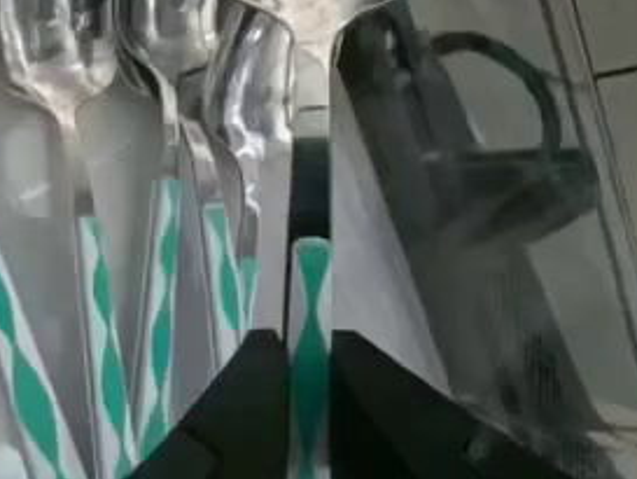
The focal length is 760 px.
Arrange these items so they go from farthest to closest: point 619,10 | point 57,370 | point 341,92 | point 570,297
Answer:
1. point 619,10
2. point 570,297
3. point 341,92
4. point 57,370

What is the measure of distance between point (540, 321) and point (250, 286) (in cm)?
10.8

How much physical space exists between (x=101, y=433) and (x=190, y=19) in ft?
0.349

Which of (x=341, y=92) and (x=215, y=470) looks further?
(x=341, y=92)

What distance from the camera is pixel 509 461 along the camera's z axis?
70mm

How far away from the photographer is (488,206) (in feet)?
0.806

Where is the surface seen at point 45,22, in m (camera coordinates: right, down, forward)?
(-0.062, -0.050, 0.165)

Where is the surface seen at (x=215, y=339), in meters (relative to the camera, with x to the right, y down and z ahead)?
(-0.028, 0.027, 0.200)

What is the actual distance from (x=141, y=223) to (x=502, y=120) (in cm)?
12.4

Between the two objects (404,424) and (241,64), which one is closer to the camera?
(404,424)

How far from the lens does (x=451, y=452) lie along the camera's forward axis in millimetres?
71

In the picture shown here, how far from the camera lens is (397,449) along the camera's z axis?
0.235 ft

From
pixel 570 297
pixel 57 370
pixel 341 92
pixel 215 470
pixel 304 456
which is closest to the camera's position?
pixel 215 470

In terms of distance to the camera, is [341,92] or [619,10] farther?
[619,10]

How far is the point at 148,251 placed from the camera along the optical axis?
0.631 ft

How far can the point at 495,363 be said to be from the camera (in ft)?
0.846

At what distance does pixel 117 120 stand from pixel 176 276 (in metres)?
0.043

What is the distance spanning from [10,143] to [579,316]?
0.637 feet

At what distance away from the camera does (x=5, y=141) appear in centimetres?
17.1

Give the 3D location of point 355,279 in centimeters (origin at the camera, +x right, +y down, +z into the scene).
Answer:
(1.0, 1.2, 23.3)

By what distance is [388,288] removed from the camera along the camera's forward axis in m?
0.240

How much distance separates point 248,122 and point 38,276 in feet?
0.218

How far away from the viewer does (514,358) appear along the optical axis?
0.260 meters
